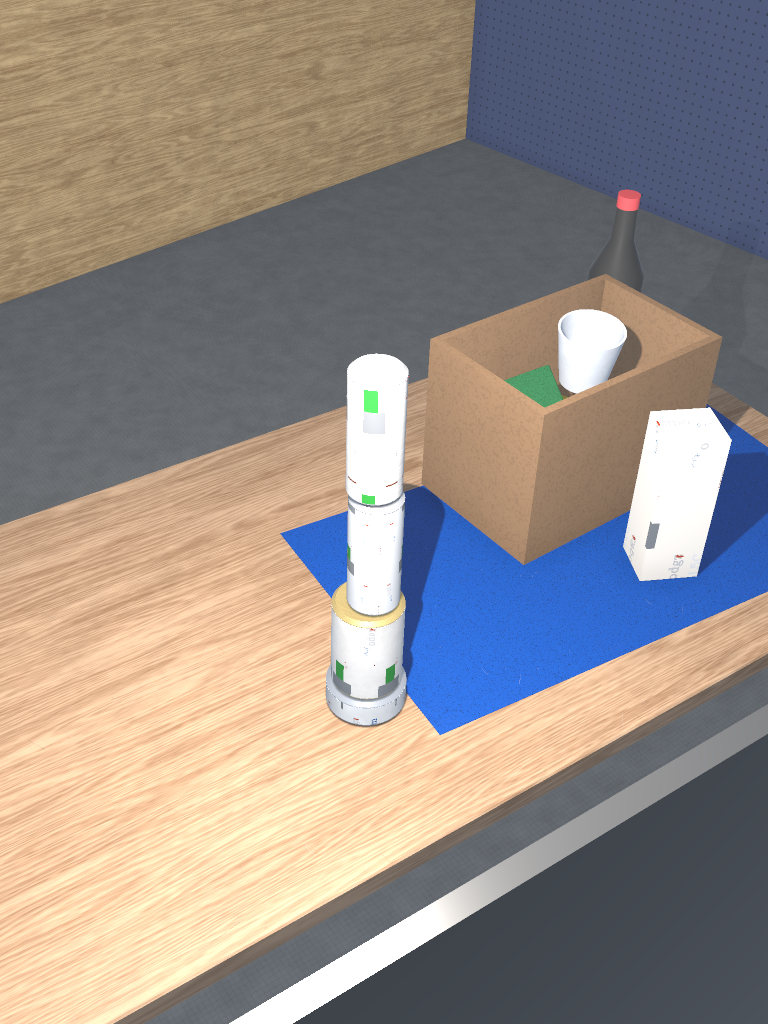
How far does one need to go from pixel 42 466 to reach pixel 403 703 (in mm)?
2004

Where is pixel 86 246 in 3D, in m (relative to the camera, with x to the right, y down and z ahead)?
(-0.944, -0.843, 3.805)

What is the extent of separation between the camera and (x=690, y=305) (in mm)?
3806

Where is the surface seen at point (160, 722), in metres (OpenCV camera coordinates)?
(-0.233, 0.219, 1.250)

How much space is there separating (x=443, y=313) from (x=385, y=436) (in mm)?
2737

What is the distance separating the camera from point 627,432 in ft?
4.76

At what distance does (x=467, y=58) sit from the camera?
4633mm

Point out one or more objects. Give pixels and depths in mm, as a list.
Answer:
- box (675, 492): 1365 mm
- cup (592, 335): 1519 mm

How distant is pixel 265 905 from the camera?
3.559ft

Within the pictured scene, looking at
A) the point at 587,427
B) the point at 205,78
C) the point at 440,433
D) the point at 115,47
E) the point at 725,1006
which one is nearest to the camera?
the point at 725,1006

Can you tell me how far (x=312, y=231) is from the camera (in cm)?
413.9

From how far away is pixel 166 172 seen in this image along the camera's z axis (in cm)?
388.8

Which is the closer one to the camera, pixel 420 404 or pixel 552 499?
pixel 552 499

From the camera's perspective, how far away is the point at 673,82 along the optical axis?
4.05 m

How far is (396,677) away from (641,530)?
0.38 meters

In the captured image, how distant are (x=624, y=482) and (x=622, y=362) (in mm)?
196

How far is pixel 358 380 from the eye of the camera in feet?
3.33

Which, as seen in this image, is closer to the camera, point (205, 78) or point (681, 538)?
point (681, 538)
